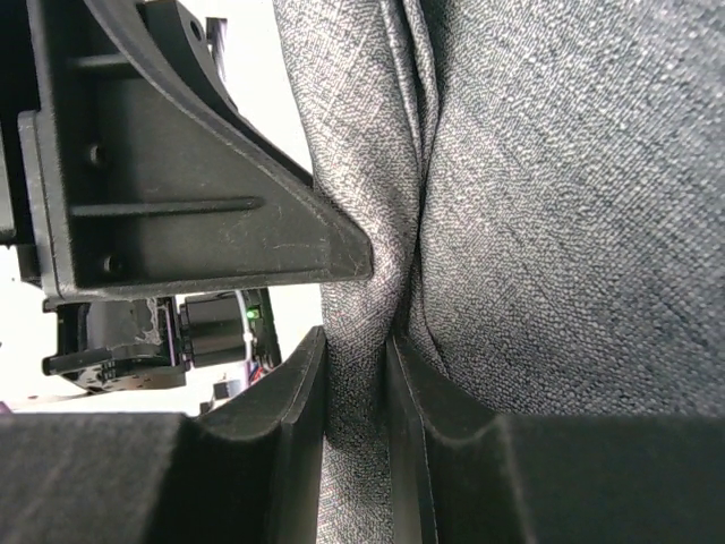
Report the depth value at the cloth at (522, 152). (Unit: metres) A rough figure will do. It's roughly 0.09 metres from the lens.
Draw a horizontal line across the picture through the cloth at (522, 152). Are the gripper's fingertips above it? No.
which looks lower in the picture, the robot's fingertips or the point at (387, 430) The point at (387, 430) is lower in the picture.
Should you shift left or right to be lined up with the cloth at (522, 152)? right
